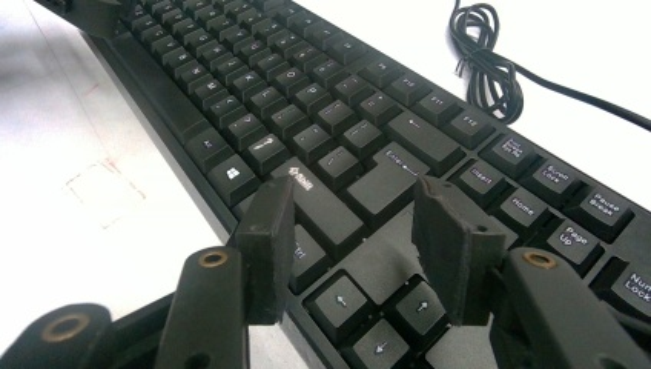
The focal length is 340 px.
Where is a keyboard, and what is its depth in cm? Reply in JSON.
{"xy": [272, 99], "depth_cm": 17.2}
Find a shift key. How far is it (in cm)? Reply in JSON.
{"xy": [335, 226], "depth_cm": 12.9}
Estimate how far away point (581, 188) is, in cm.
13.3
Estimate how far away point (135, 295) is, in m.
0.137
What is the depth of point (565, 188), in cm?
13.0
